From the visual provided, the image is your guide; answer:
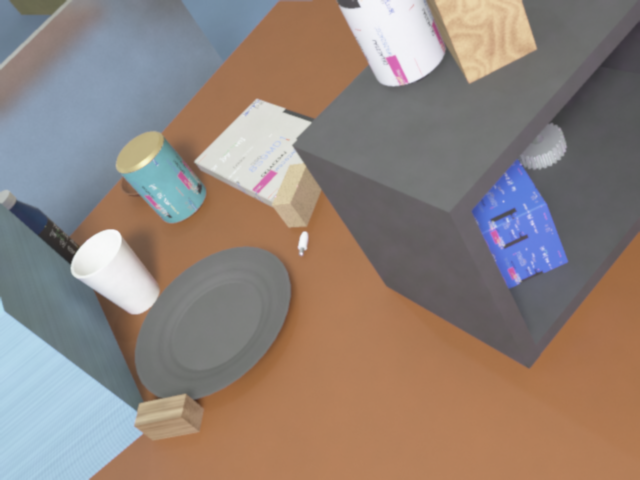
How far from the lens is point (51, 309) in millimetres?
757

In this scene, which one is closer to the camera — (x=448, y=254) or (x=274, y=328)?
(x=448, y=254)

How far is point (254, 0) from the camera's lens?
9.401ft

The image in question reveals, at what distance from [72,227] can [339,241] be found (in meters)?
0.814

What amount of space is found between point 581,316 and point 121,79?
1111mm

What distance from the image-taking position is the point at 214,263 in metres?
0.880

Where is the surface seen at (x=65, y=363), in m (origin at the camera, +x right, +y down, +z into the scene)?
(-0.241, 0.117, 0.688)

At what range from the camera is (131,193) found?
3.527 ft

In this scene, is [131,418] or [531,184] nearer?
[531,184]

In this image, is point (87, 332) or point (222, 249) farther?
point (222, 249)

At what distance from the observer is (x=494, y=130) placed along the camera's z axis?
0.512 meters

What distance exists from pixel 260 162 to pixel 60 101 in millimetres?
608

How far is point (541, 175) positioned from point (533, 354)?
0.202m

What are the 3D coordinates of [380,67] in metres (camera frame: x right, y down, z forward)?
(0.048, -0.138, 0.582)

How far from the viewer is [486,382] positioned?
0.627 metres

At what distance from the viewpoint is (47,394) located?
2.280 feet

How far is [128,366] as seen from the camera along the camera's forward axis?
85.4 cm
